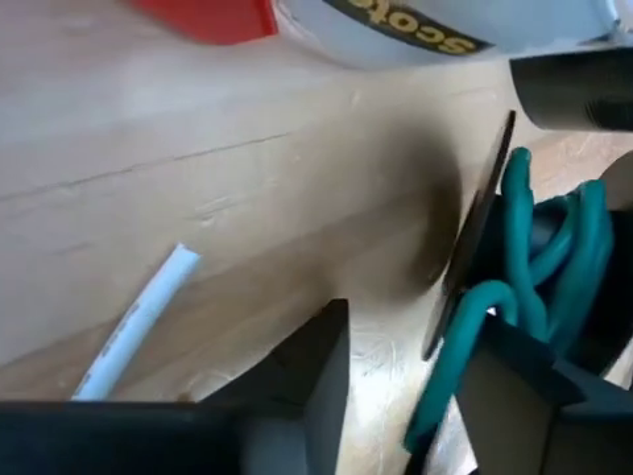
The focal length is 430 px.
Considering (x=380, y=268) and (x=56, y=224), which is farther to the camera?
(x=380, y=268)

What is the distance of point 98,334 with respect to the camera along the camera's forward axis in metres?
0.071

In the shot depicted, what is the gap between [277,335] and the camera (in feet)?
0.318

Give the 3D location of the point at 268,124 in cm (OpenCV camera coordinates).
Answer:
(-0.9, -2.2, 8.4)

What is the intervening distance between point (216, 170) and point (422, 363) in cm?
10.3

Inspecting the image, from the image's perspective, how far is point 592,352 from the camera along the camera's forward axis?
0.103 metres

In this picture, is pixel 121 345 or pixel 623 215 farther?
pixel 623 215

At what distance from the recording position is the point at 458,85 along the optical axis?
0.122m

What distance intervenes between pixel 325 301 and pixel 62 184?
0.061 m

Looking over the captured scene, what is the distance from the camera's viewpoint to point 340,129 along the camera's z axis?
0.096 meters

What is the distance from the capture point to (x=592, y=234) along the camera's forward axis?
106mm

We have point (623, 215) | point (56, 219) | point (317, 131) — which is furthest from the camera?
point (623, 215)

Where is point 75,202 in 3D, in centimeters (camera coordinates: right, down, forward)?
(-3.5, -0.5, 6.4)

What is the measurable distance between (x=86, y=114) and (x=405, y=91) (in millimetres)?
74

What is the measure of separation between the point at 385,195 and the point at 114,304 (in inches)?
2.70

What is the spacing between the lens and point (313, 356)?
2.77 inches

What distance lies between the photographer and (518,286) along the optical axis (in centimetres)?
10.2
